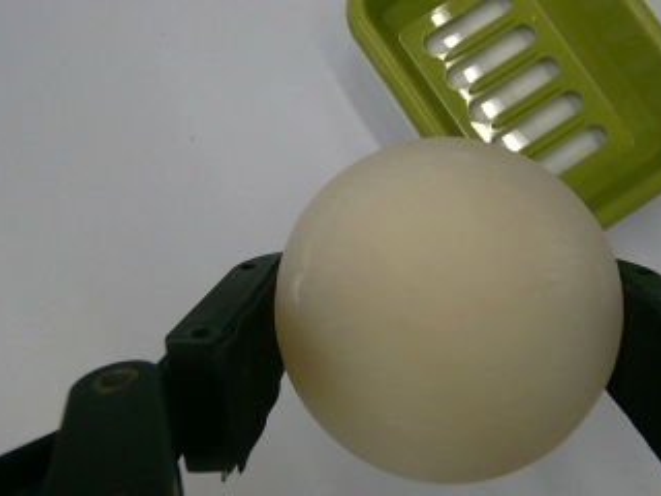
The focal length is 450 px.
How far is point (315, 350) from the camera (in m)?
0.080
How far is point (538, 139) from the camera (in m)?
0.183
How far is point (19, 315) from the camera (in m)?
0.196
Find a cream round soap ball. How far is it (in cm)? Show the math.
Location: (451, 296)
Opposite edges: (277, 311), (620, 311)
Span in pixels = 620 - 277 = 343 px
Real span ≈ 6.2 cm
Distance = focal length × real span / span in pixels = 450 × 6.2 / 343 = 8.1 cm
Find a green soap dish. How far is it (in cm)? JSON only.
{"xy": [560, 79], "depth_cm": 18.4}
